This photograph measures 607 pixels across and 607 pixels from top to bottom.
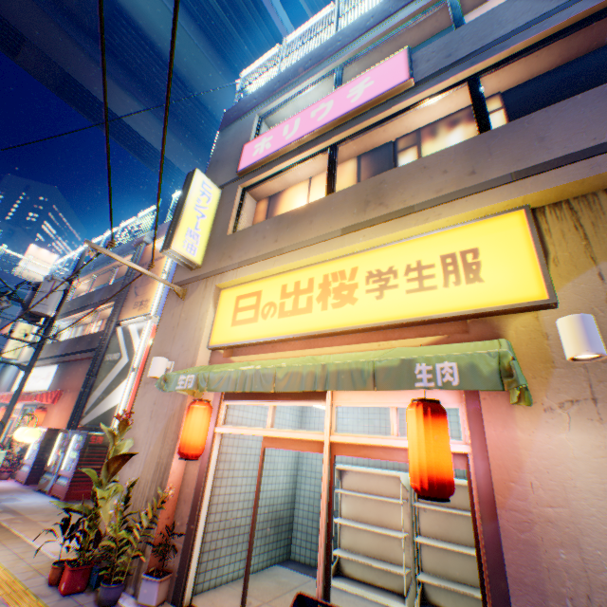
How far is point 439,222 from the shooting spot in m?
4.39

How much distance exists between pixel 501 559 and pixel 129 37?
2984 cm

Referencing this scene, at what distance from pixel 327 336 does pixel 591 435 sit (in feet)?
10.4

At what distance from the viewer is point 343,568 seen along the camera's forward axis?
6.03 meters

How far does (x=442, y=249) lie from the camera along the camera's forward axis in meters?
4.27

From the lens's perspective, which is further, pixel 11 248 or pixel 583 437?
pixel 11 248

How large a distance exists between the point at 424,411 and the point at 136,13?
2571 cm

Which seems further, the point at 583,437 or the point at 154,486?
the point at 154,486

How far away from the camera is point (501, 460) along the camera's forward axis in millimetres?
3139

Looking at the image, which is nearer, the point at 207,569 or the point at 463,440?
the point at 463,440

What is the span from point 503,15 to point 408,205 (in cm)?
397

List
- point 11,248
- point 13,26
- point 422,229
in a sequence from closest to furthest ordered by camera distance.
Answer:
point 422,229, point 13,26, point 11,248

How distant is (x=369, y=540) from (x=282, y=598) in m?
1.94

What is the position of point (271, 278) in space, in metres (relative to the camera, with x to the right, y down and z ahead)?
(-0.63, -0.50, 6.04)

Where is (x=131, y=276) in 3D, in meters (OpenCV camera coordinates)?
(-8.80, -1.38, 15.52)

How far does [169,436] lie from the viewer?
18.5 feet

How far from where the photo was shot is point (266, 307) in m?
5.79

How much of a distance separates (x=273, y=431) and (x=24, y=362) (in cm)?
2412

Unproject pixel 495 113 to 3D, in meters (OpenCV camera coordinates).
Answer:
(3.36, -3.32, 5.30)

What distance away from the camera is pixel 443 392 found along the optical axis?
3.74 m

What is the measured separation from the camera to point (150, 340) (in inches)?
510

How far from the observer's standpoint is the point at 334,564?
19.6 ft

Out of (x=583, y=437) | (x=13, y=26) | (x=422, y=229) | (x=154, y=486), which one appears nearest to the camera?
(x=583, y=437)
